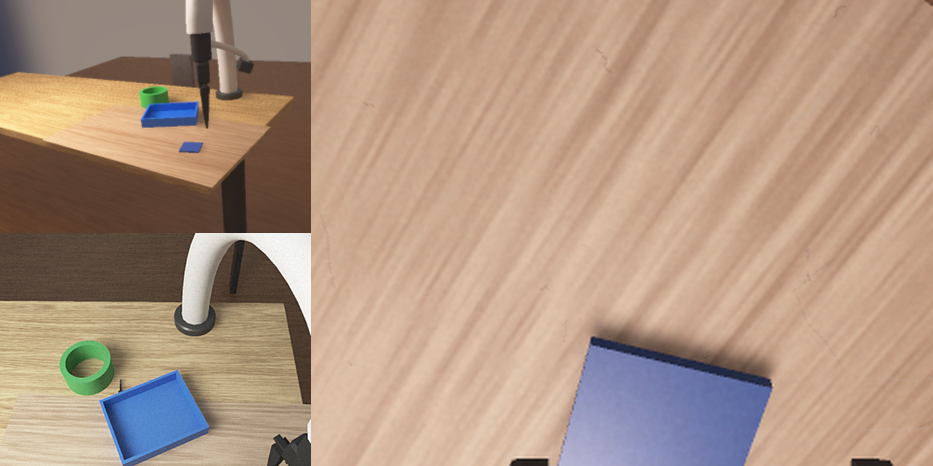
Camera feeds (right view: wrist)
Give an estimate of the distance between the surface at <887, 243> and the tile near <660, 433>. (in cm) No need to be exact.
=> Around 8 cm.
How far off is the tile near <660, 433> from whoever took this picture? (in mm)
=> Around 208 mm.
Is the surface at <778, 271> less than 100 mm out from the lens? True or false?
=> False.
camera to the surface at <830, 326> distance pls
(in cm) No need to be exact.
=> Around 20 cm.
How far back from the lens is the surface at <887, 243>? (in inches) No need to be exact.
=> Around 7 in.
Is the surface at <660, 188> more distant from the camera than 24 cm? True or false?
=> False.
